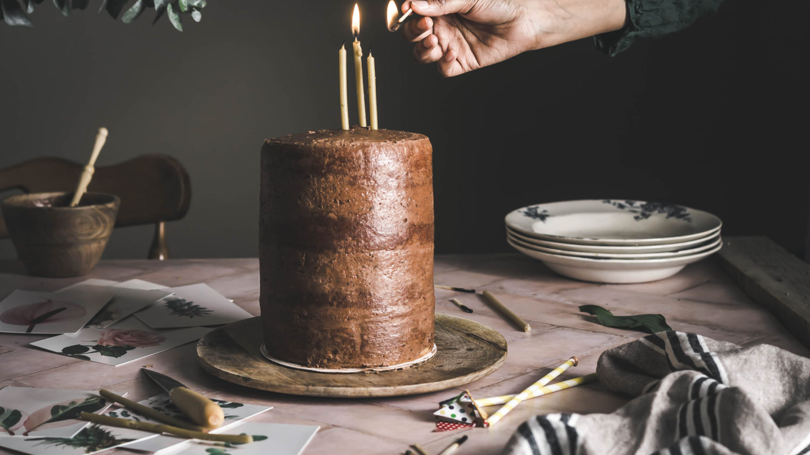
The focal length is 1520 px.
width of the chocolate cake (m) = 0.15
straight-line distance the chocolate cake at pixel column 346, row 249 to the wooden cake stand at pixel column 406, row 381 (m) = 0.12
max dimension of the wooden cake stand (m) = 0.26
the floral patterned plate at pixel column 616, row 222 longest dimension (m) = 0.26
